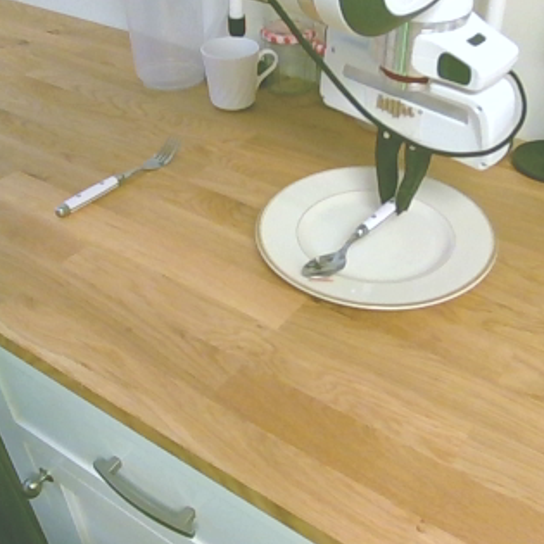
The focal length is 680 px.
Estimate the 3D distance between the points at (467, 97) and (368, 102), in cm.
11.7
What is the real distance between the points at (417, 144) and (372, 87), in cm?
6.9
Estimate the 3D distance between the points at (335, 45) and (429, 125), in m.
0.121
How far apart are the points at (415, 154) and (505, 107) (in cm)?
10.5
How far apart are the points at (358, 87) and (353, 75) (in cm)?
1.3
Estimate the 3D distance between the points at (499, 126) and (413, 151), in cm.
9.8
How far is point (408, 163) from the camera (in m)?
0.673
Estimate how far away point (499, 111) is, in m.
0.576
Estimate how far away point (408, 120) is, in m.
0.636
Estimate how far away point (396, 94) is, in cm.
63.4
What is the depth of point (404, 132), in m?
0.646
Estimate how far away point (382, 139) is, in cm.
68.1
